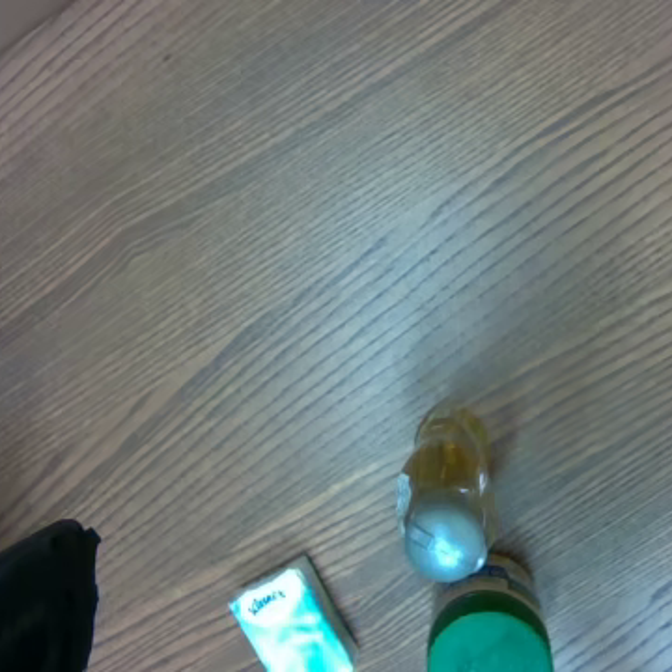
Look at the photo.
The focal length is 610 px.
The bottle near column 447, row 497 is located 141 millimeters from the end effector's fingertips.
